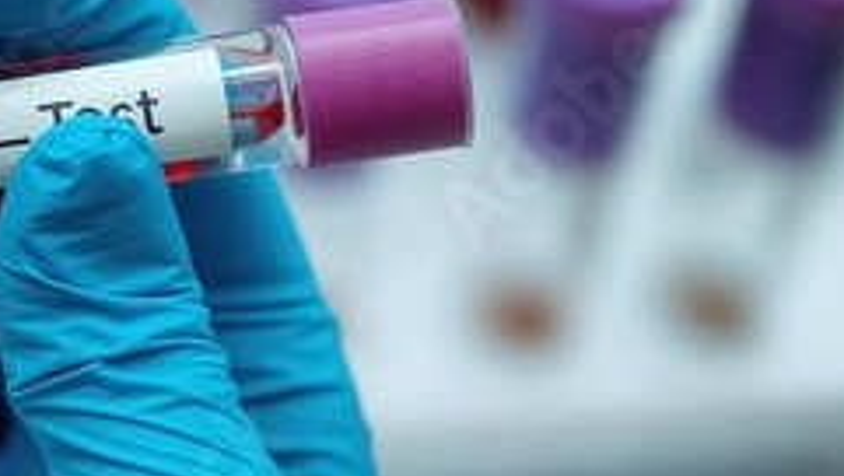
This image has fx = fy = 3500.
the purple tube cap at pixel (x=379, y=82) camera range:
0.359 metres
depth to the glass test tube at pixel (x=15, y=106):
0.359 metres
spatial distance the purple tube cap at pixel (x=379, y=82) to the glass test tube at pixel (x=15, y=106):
0.037 metres
